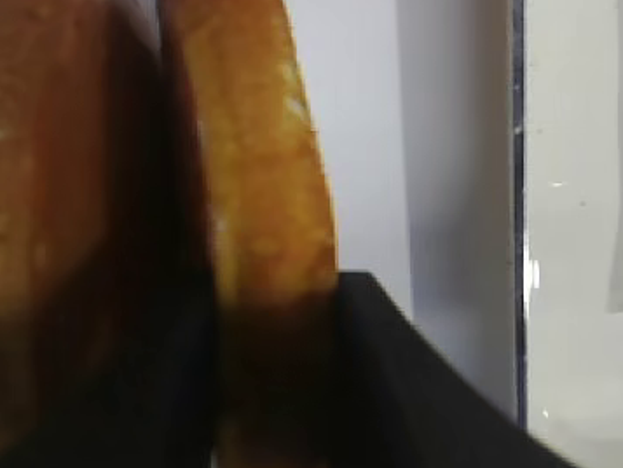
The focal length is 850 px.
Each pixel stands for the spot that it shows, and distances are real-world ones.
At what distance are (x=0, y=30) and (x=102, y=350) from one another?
1.94 inches

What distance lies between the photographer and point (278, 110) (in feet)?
0.360

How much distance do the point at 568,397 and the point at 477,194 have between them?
6.3 centimetres

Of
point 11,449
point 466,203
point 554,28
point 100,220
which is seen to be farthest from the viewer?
point 466,203

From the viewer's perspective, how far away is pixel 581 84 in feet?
0.662

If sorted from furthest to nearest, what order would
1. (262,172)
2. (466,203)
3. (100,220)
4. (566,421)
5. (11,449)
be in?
1. (566,421)
2. (466,203)
3. (100,220)
4. (262,172)
5. (11,449)

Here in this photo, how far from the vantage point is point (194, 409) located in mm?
97

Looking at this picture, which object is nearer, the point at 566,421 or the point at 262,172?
the point at 262,172

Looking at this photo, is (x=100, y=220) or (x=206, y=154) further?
(x=100, y=220)

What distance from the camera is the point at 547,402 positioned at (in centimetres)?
23.9

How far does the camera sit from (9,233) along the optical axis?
112 millimetres

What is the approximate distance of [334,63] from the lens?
200mm

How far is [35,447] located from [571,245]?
0.170 metres

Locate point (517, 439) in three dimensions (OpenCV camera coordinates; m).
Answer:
(0.018, 0.018, 0.080)

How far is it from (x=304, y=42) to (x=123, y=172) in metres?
0.074

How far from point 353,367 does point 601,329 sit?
15.0 centimetres

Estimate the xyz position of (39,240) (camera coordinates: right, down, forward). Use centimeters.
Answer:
(-3.7, 0.1, 11.4)

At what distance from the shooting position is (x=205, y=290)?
0.110 metres

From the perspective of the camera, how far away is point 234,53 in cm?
11.1

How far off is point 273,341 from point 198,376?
1.4 cm

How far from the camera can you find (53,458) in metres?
0.073

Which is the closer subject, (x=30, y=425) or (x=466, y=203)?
(x=30, y=425)

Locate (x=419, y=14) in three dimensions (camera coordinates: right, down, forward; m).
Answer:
(0.025, -0.051, 0.195)
